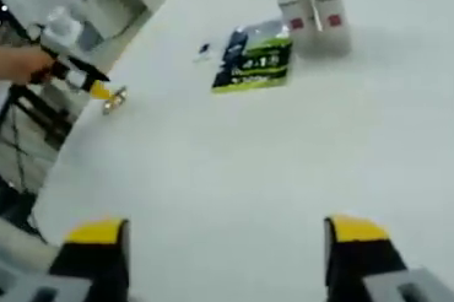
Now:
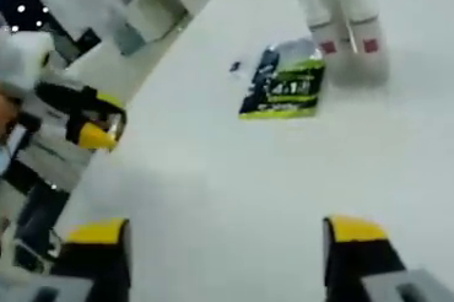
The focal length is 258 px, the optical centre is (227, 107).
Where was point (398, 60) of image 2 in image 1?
[359, 36]
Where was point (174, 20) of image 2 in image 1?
[133, 15]
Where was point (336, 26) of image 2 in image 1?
[303, 4]
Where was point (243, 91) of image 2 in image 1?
[214, 68]
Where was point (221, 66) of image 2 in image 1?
[190, 49]
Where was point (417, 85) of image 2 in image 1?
[378, 55]
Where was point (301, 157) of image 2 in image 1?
[275, 122]
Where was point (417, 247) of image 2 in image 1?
[395, 189]
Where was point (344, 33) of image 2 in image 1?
[309, 12]
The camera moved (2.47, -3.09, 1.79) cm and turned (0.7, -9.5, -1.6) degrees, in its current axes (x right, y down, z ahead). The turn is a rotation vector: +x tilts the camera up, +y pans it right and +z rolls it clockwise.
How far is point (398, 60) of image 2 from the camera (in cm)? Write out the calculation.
Same point in image 1: (359, 36)
Lens distortion: too large to triangulate
Estimated depth ≈ 26.3 cm
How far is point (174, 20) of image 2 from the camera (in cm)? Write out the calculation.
Same point in image 1: (133, 15)
Lens distortion: too large to triangulate
Estimated depth ≈ 372.3 cm
